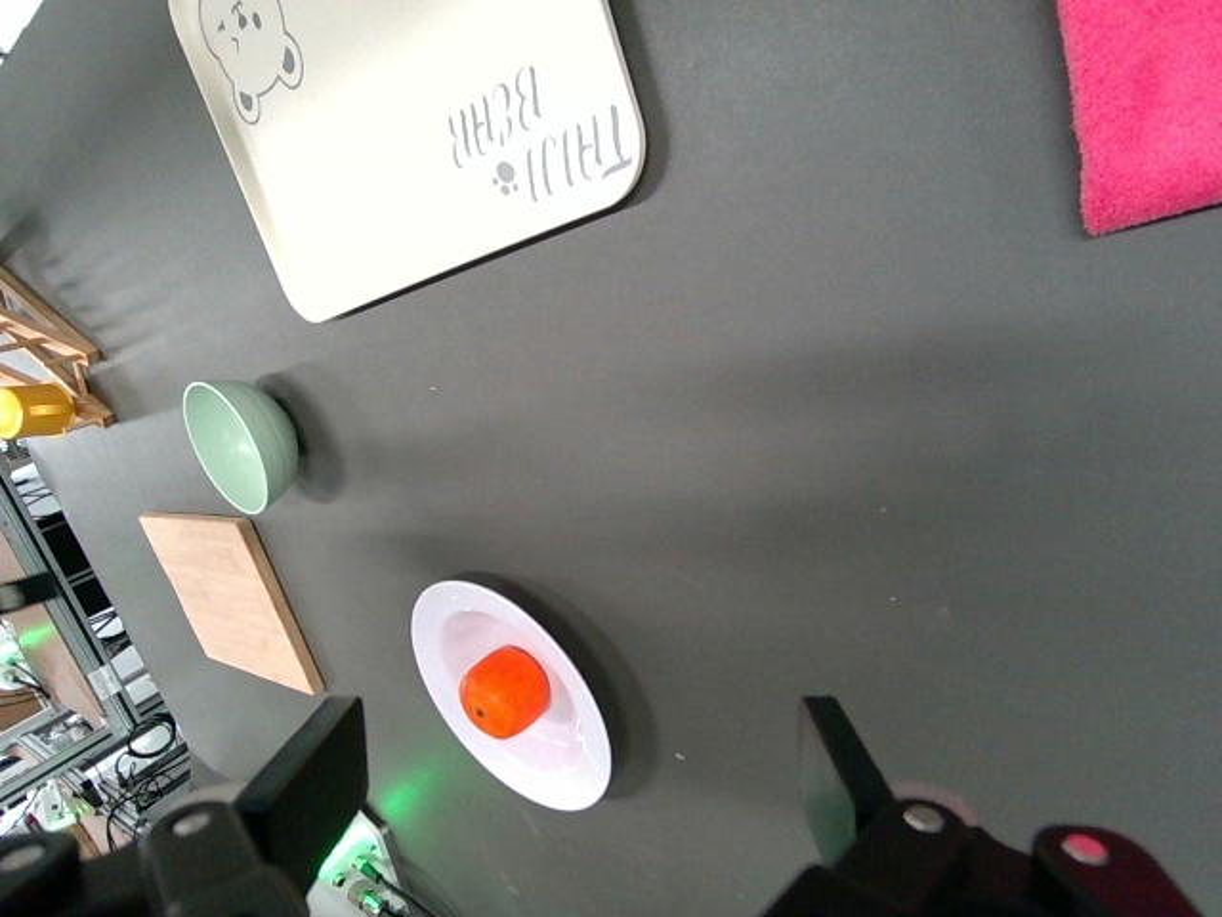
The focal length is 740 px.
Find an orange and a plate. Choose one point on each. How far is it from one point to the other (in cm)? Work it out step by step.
Orange: at (503, 692), depth ≈ 57.2 cm
Plate: at (558, 763), depth ≈ 61.4 cm
Gap in the image plane ≈ 8.3 cm
Depth gap = 61.4 - 57.2 = 4.2 cm
Straight-line distance = √(gap in the image plane² + depth gap²) = √(8.3² + 4.2²) = 9.3 cm
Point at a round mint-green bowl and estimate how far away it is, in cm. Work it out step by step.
Location: (226, 444)
Opposite edges: (205, 383), (280, 496)
Size in pixels = √((280 - 205)² + (496 - 383)²) = 136 px
True size ≈ 12.1 cm
Distance from the camera = focal length · true size / size in pixels = 740 · 12.1 / 136 = 65.8 cm
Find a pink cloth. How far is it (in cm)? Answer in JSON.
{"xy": [1142, 58], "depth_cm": 23.7}
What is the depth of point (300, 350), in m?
0.646
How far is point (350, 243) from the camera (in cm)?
54.4
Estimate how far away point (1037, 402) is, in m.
0.313
